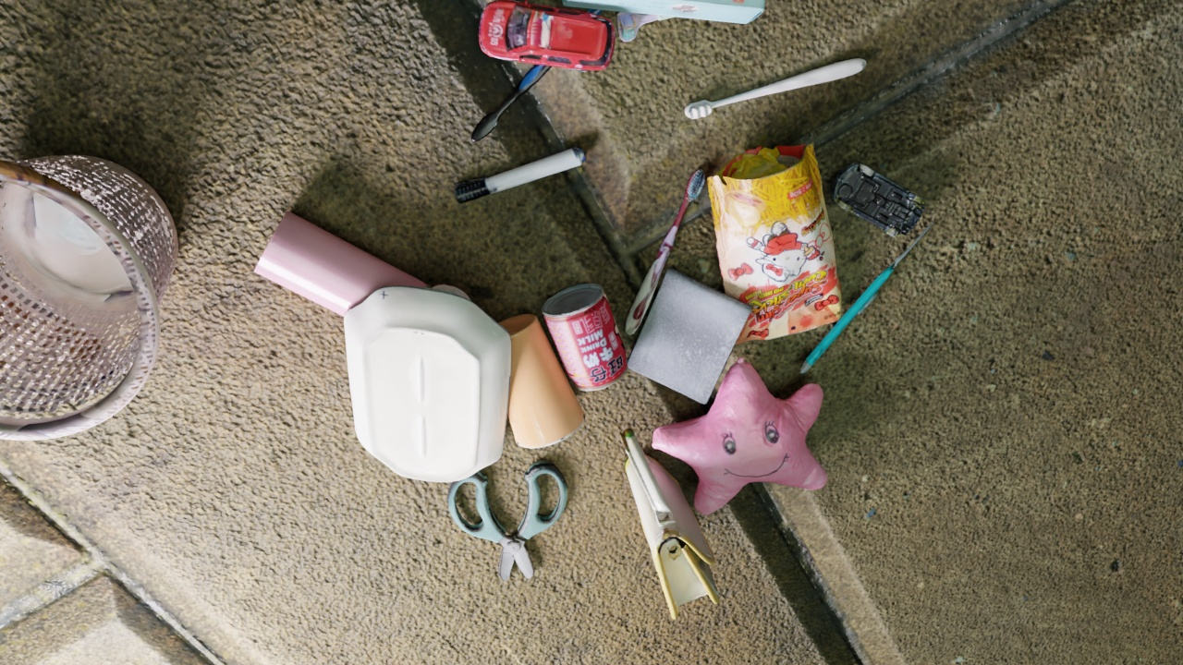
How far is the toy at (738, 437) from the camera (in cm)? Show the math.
Edge pixels: (652, 434), (807, 434)
Real size across the line of sight ≈ 17.0 cm
Size in the image = 807 − 652 = 155 px
Focal length ≈ 850 px
Depth = focal length × real size ÷ size in the image = 850 × 17.0 ÷ 155 = 93.2 cm
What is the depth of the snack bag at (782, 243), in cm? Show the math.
Edge pixels: (757, 147), (791, 334)
Real size across the line of sight ≈ 19.4 cm
Size in the image = √((791 − 757)² + (334 − 147)²) = 190 px
Depth = focal length × real size ÷ size in the image = 850 × 19.4 ÷ 190 = 86.8 cm
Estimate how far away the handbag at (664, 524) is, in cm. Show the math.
Edge pixels: (630, 429), (685, 604)
Real size across the line of sight ≈ 19.6 cm
Size in the image = √((685 − 630)² + (604 − 429)²) = 183 px
Depth = focal length × real size ÷ size in the image = 850 × 19.6 ÷ 183 = 91.0 cm
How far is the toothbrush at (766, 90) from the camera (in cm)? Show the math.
Edge pixels: (684, 114), (866, 62)
Real size across the line of sight ≈ 18.1 cm
Size in the image = √((866 − 684)² + (114 − 62)²) = 189 px
Depth = focal length × real size ÷ size in the image = 850 × 18.1 ÷ 189 = 81.4 cm
